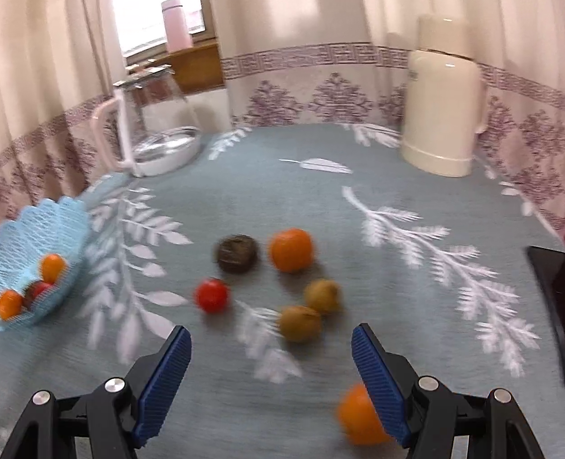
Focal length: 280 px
> What is the depth value of the spot at pixel (304, 128) in cm?
approx. 53.4 cm
> At what distance from the camera does the spot at pixel (320, 432) appear in cm?
approx. 12.8 cm
> From where the camera stands, is the spot at pixel (357, 121) or the spot at pixel (120, 292) closer?
the spot at pixel (120, 292)
> What depth would a depth sensor at the camera report for the spot at pixel (223, 115) in cm?
approx. 64.2 cm
> From this vantage point, how far off is the spot at pixel (370, 379) in cm?
approx. 8.6 cm
> Report the depth value at the spot at pixel (346, 287). [cm]
approx. 21.8 cm
> how far is it the spot at pixel (346, 287) to the spot at pixel (370, 379)
[cm]
approx. 13.3 cm
